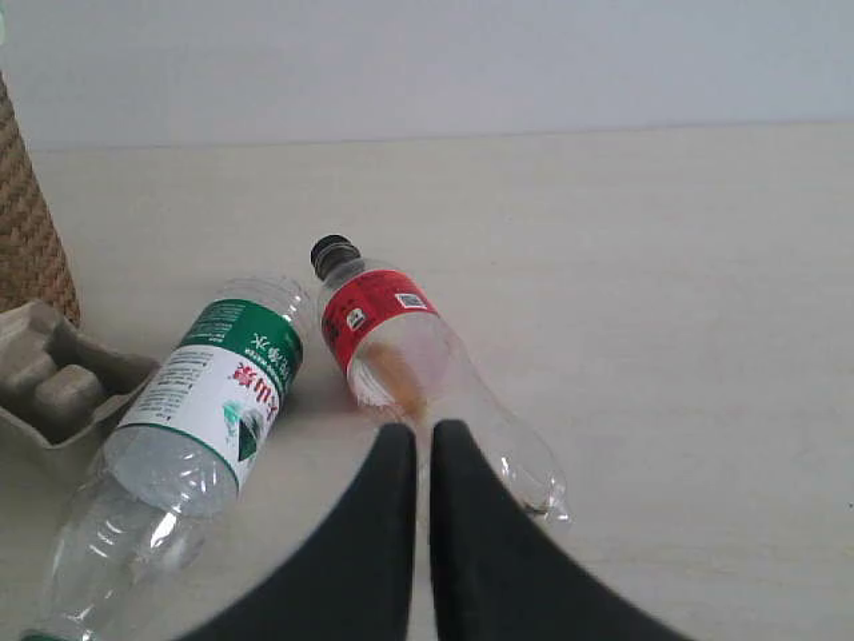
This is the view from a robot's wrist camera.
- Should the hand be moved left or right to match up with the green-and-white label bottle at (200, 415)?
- left
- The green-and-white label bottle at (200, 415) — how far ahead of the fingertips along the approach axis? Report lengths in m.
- Something like 0.160 metres.
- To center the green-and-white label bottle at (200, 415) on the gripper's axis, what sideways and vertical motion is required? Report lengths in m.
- Shift 0.099 metres left and 0.084 metres down.
